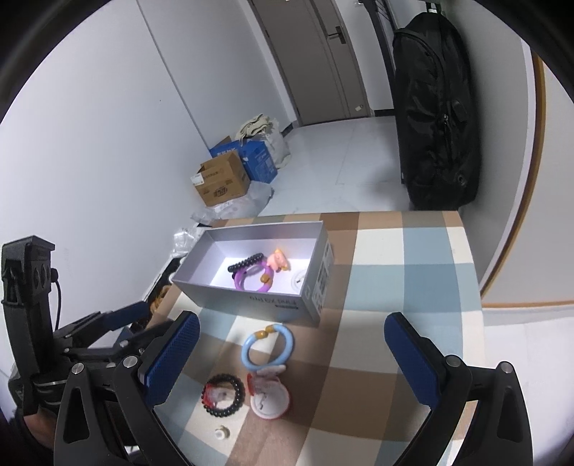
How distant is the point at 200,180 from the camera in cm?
107.6

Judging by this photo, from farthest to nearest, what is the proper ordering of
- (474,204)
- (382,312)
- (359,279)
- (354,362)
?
1. (474,204)
2. (359,279)
3. (382,312)
4. (354,362)

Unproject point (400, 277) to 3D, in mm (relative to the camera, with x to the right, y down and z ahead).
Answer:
(118, 31, 221)

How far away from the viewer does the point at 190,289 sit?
0.802 ft

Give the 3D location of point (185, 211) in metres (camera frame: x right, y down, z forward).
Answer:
(-0.608, -0.212, 1.137)

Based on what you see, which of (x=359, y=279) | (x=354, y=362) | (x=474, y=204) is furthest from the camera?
(x=474, y=204)

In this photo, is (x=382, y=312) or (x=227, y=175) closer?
(x=382, y=312)

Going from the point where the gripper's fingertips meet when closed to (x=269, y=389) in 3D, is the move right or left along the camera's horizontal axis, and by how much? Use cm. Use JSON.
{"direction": "left", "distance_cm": 2.3}

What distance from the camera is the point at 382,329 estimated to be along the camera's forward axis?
189mm

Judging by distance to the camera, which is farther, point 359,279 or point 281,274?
point 281,274

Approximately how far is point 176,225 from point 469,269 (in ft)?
4.052

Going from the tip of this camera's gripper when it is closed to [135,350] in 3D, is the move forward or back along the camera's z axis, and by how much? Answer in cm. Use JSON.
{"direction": "back", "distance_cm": 2.2}

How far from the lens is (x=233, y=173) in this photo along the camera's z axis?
105.8 centimetres

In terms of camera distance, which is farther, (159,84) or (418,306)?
(159,84)

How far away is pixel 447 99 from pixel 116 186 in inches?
46.68

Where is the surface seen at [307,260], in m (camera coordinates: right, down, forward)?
(0.019, 0.015, 0.282)

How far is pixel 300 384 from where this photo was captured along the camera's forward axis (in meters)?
0.177

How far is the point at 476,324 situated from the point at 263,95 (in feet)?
7.456

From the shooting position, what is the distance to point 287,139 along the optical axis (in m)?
2.042

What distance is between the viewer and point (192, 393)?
0.193m

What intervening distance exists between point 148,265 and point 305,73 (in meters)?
2.268

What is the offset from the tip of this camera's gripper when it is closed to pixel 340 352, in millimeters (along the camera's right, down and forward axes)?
(43, 60, 59)

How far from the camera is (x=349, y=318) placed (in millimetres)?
211

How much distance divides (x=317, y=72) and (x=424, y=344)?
98.63 inches

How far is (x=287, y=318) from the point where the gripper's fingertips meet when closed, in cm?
9.1

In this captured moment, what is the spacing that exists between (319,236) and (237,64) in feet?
6.535

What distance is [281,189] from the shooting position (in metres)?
1.317
